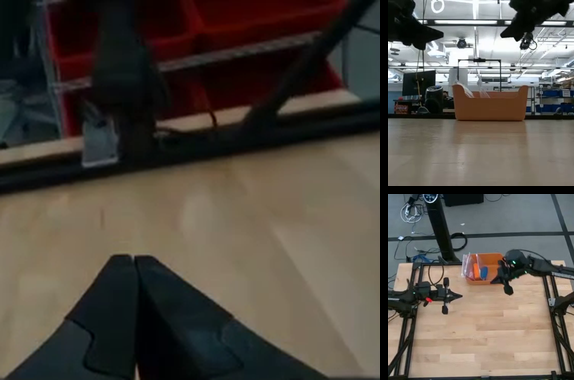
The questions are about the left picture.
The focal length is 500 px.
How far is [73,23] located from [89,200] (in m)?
1.480

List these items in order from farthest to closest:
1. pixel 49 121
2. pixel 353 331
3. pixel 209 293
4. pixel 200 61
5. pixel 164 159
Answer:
1. pixel 49 121
2. pixel 200 61
3. pixel 164 159
4. pixel 209 293
5. pixel 353 331

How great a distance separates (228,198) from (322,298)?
0.187 meters

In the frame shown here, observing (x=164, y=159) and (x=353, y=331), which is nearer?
(x=353, y=331)

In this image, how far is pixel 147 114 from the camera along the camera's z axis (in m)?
0.664

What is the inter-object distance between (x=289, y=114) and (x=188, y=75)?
129.8cm

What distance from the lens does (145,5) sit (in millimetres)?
1951

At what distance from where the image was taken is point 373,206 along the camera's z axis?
0.549 metres

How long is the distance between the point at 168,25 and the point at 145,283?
2.026 m

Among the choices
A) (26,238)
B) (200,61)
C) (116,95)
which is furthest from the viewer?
(200,61)

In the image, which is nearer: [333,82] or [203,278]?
[203,278]

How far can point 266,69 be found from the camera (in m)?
2.070

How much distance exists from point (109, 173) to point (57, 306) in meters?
0.262

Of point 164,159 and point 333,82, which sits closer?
point 164,159

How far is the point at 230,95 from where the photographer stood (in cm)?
208.5

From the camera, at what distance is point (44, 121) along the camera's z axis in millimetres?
3133

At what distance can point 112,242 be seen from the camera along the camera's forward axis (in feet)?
1.724

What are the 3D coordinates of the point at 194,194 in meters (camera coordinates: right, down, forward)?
(0.003, 0.006, 0.605)

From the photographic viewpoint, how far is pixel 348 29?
65.3 centimetres

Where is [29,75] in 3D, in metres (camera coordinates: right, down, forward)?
(-0.958, -0.689, 2.842)

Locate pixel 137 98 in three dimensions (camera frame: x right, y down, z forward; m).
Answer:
(-0.066, -0.114, 0.616)

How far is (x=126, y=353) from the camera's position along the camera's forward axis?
0.203 feet

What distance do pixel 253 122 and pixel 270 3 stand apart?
1547mm
